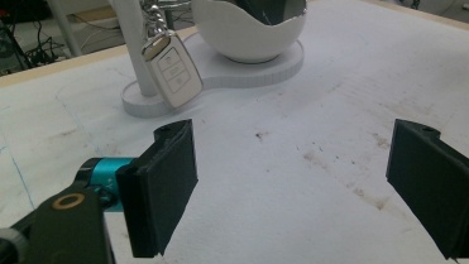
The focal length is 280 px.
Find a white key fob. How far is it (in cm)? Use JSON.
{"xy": [173, 72], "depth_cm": 25.4}
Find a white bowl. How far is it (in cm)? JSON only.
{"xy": [250, 41], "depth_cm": 29.7}
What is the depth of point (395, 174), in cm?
10.7
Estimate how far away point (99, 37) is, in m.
1.919
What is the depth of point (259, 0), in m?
0.296
